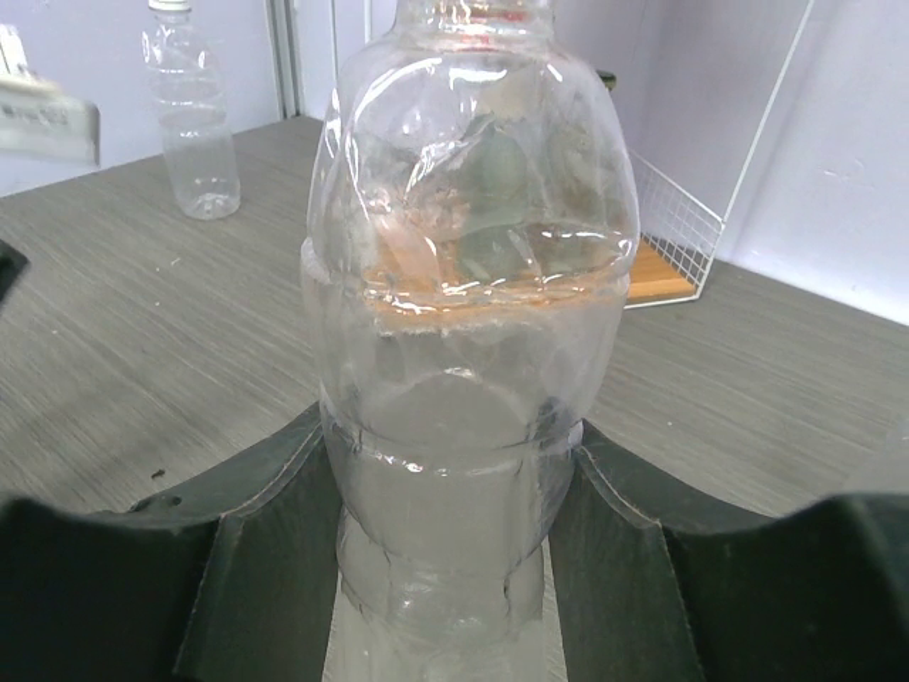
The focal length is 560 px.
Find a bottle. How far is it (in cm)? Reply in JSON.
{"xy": [188, 91], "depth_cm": 49.0}
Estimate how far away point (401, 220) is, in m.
0.09
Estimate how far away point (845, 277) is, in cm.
54.4
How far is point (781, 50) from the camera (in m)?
0.49
